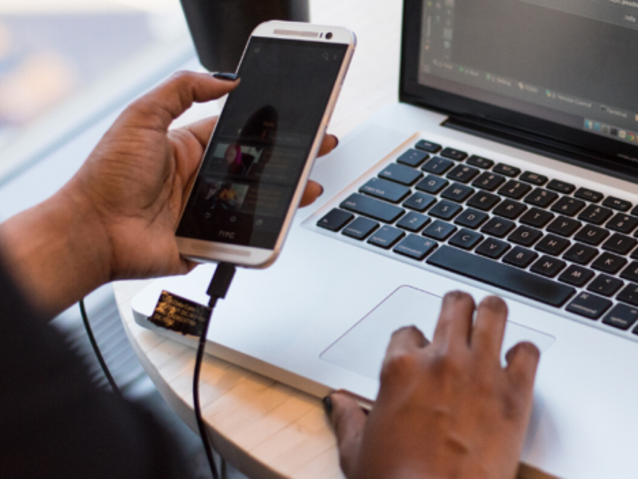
true width of the white smartphone at (x=264, y=144) ... 0.058 m
the white smartphone at (x=264, y=144) estimated length ... 0.147 m
object length the spacebar key at (x=501, y=276) ... 0.081 m
the laptop keyboard at (x=569, y=246) to the spacebar key at (x=501, y=276) dist ... 0.047 m
